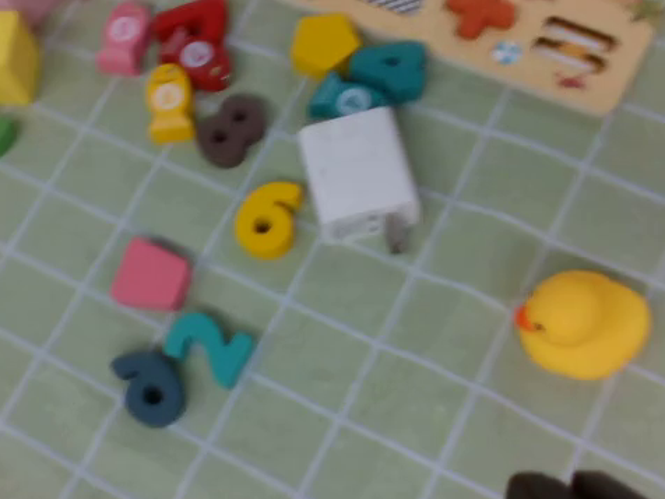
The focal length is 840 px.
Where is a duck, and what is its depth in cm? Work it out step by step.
Pixel: (581, 322)
Endpoints: (528, 298), (638, 353)
Size in the image = sqrt((638 - 528)^2 + (353 - 298)^2) = 123 px
Physical size ≈ 5.2 cm
Distance = focal length * physical size / size in the image = 840 * 5.2 / 123 = 35.5 cm
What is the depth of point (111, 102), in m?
0.466
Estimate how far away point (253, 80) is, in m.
0.454
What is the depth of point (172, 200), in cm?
44.0
